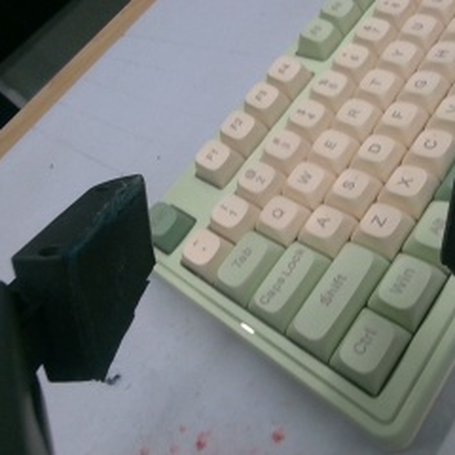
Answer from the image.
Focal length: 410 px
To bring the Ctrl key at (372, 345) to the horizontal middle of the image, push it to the left.
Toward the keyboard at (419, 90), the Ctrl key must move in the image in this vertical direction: up.
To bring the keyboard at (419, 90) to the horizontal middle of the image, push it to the left.
